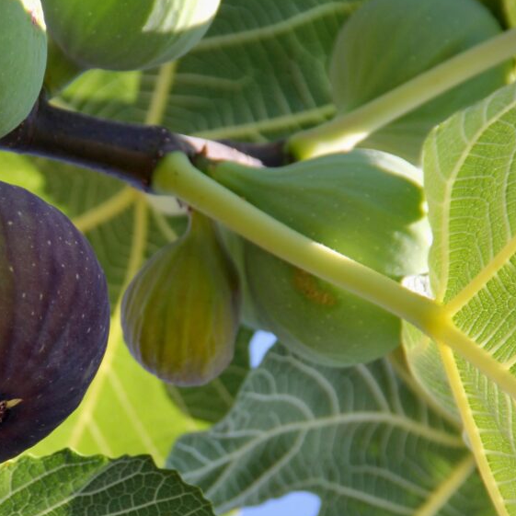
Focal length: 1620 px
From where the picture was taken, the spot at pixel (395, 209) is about 28.7 centimeters away.
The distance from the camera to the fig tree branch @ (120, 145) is 29.3 centimeters.
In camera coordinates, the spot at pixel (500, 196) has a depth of 27.1 centimeters.
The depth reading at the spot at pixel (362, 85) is 33.4 centimeters.
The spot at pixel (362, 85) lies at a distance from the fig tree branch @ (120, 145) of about 6.7 centimeters.
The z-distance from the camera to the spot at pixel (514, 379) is 27.1 centimeters.
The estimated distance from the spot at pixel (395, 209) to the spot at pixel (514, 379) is 3.8 centimeters.
